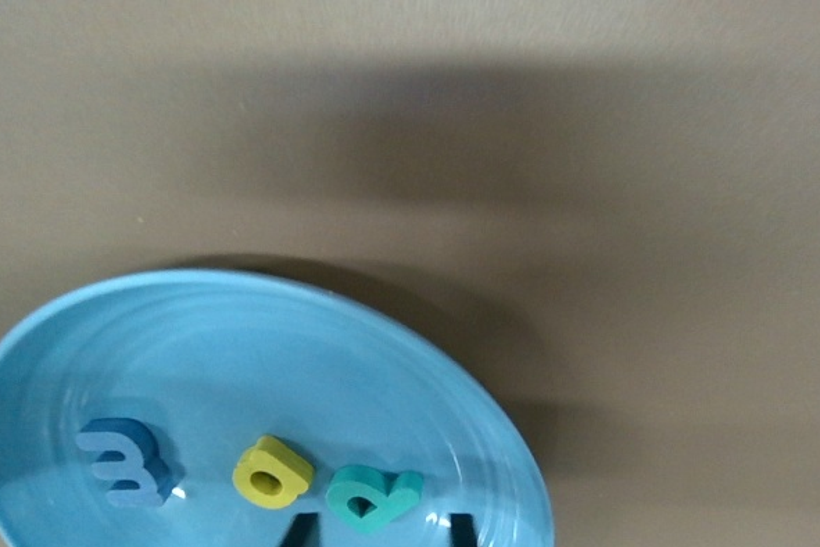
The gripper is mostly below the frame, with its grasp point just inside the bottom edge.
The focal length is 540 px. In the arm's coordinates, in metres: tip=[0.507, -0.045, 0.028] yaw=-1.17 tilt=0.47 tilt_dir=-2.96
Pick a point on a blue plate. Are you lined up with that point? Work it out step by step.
Blue plate: pixel (383, 363)
Going straight down, the gripper lands at: (392, 486)
Offset right in the picture ≈ -0.002 m
Offset up in the picture ≈ 0.046 m
Picture right, in the arm's axes = (cos(yaw), sin(yaw)) = (cos(-1.17), sin(-1.17)) = (0.390, -0.921)
Picture up, in the arm's axes = (-sin(yaw), cos(yaw)) = (0.921, 0.390)
Move = offset right × picture right + offset up × picture up = -0.002 × (0.390, -0.921) + 0.046 × (0.921, 0.390) = (0.042, 0.020) m
Target = tip + move = (0.507, -0.045) + (0.042, 0.020) = (0.549, -0.025) m
Length of the move = √(0.042² + 0.020²) = 0.047 m
Lined up (within 0.02 m)? 0.047 ≥ 0.02, so no
